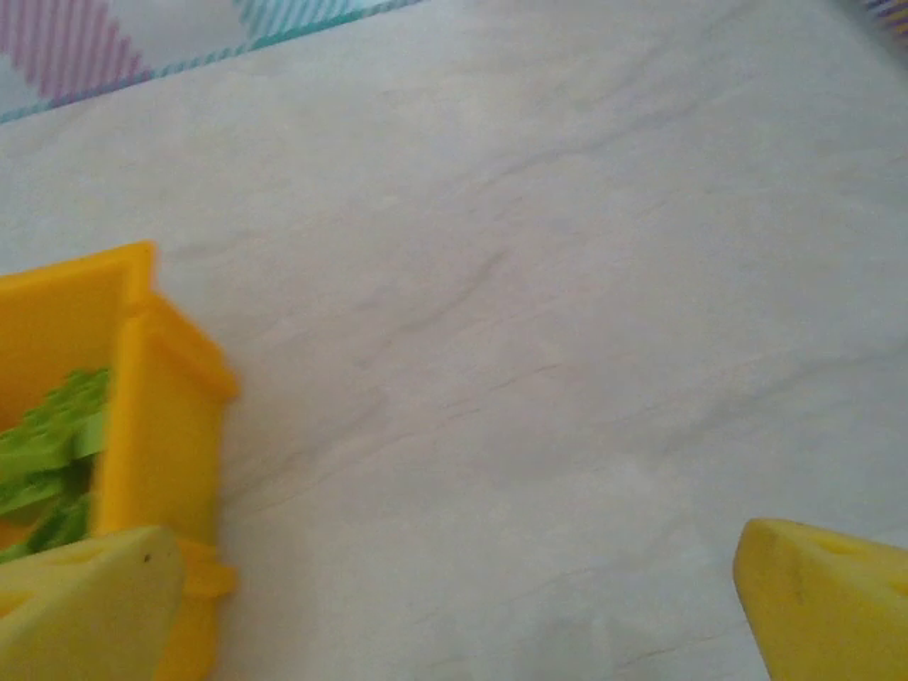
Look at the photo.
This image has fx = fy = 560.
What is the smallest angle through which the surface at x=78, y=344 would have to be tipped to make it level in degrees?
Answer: 86
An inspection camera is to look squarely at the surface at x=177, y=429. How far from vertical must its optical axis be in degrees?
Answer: 83
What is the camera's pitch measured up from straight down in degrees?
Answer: 30
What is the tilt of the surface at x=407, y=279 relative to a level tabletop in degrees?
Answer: 0
